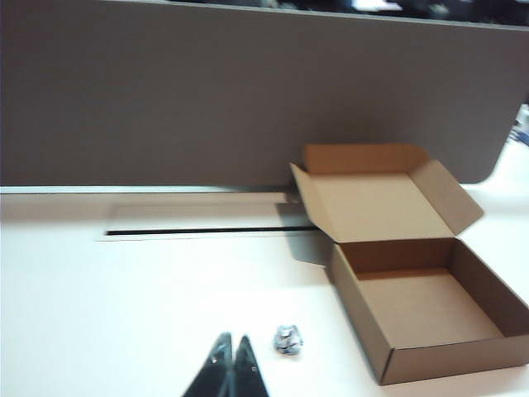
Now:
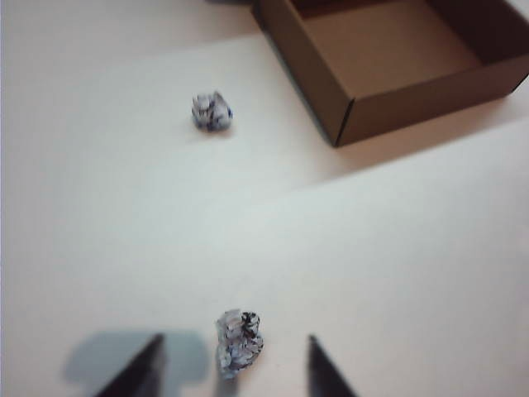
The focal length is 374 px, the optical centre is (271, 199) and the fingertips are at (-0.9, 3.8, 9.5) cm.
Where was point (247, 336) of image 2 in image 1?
out of view
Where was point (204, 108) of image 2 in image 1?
[284, 335]
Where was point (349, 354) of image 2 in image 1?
out of view
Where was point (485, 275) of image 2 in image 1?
out of view
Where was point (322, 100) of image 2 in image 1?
[371, 344]
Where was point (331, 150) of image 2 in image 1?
[376, 386]
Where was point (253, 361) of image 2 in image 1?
out of view
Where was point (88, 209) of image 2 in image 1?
out of view
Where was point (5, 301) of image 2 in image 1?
out of view
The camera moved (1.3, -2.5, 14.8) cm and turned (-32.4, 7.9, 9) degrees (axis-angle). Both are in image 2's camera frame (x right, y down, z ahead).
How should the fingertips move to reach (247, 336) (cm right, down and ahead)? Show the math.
In image 1: out of view, so can't triangulate
Depth by eye ≈ 23.8 cm
Right of the camera = (x - centre x) · depth / focal length = (247 - 271) · 23.8 / 374 = -1.5 cm
Down from the camera = (y - centre y) · depth / focal length = (336 - 199) · 23.8 / 374 = 8.7 cm
Offset = (right, down, depth) - fingertips = (-1.5, 8.7, 23.8) - (-0.9, 3.8, 9.5) = (-0.6, 4.9, 14.3) cm
Would closing now pinch that exact spot? no
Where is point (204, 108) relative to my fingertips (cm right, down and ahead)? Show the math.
In image 1: (284, 335)
Lens distortion: small
Without the rotation = (284, 335) rotated by (32.4, -7.9, -9) degrees = (235, 118)
Shift in x = 235 - 204 = 31 px
Pixels from centre = 235 - 271 = -36 px
Depth = (focal length · move right - pixels from centre · move ahead) / shift = (374 · 1.3 - (-36) · 14.8) / 31 = (486.2 - (-532.8)) / 31 = 1019 / 31 = 32.9 cm
Right of the camera = (x - centre x) · depth / focal length = (204 - 271) · 32.9 / 374 = -5.9 cm
Down from the camera = (y - centre y) · depth / focal length = (108 - 199) · 32.9 / 374 = -8.0 cm
Offset = (right, down, depth) - fingertips = (-5.9, -8.0, 32.9) - (-0.9, 3.8, 9.5) = (-5.0, -11.8, 23.4) cm
Would closing now pinch that exact spot? no
